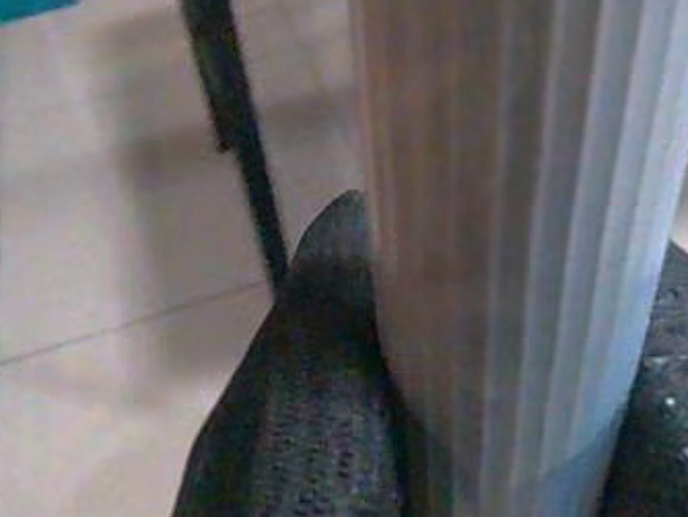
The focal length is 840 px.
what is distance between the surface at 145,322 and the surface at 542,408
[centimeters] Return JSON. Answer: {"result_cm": 101.9}
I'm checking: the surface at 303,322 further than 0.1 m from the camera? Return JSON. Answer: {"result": false}
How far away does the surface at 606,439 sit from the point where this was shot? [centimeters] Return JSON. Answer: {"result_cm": 6.8}
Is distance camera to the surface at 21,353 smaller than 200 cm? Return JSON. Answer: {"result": true}
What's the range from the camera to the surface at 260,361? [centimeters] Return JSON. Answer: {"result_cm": 6.9}
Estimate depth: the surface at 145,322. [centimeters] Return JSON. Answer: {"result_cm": 104.8}
